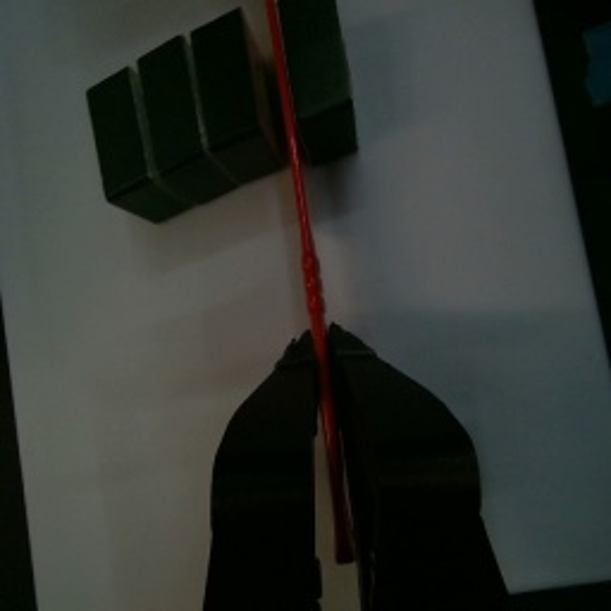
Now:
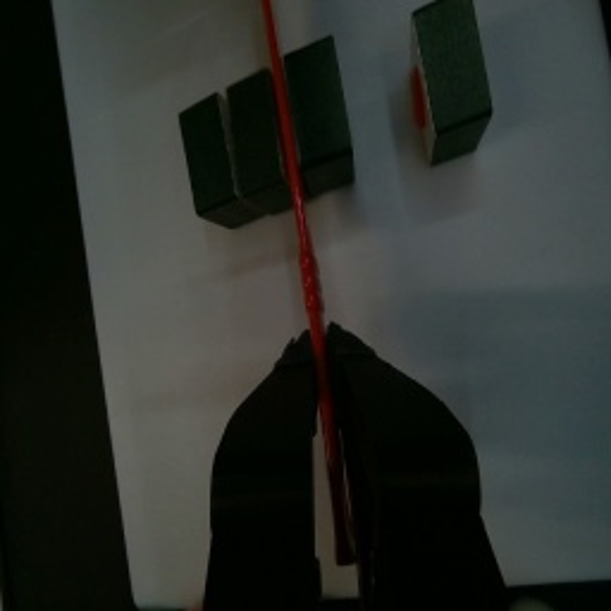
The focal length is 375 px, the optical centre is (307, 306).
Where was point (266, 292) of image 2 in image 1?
[196, 290]
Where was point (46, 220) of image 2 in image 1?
out of view
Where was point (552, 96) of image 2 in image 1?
[489, 74]
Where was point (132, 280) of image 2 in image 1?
[52, 283]
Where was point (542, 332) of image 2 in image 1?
[487, 321]
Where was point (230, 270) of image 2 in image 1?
[158, 269]
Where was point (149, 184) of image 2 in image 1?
[70, 178]
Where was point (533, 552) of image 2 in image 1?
hidden
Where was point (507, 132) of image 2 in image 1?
[445, 111]
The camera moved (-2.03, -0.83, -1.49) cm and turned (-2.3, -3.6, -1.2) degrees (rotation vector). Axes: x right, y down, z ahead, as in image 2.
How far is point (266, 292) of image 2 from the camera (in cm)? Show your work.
In image 1: (196, 290)
Lens distortion: small
Without the rotation = (196, 290) rotated by (2.3, 3.6, 1.2) degrees = (221, 273)
Parallax in x = 221 - 266 = -45 px
Pixels from centre = 221 - 307 = -86 px
Depth = (focal length * move right - pixels from centre * move ahead) / parallax = (375 * (-2.03) - (-86) * (-1.49)) / (-45) = (-761.25 - 128.14) / (-45) = -889.39 / (-45) = 19.8 cm
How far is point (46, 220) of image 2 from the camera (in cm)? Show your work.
In image 1: out of view, so can't triangulate
Depth: about 24.2 cm
